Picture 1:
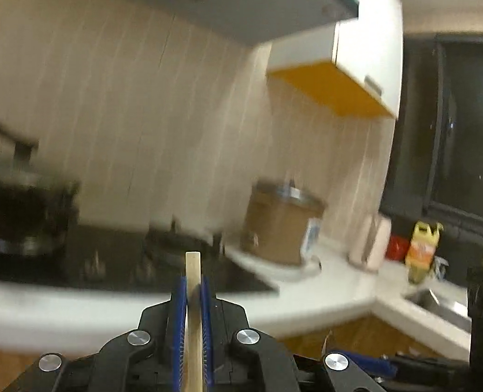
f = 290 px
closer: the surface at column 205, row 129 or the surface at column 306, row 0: surface at column 306, row 0
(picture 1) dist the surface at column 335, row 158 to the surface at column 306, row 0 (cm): 87.1
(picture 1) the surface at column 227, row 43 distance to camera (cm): 96.6
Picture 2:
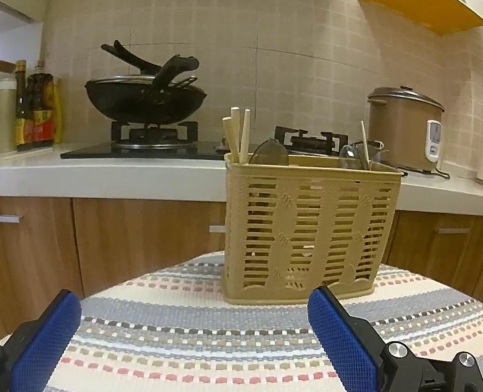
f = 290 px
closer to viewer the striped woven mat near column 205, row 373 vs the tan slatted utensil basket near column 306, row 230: striped woven mat
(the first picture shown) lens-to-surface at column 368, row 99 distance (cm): 103.3
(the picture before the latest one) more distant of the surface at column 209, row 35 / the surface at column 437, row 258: surface at column 437, row 258
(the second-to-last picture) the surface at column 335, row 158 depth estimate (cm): 138.5
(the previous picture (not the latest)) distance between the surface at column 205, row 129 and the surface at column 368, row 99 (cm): 67.1
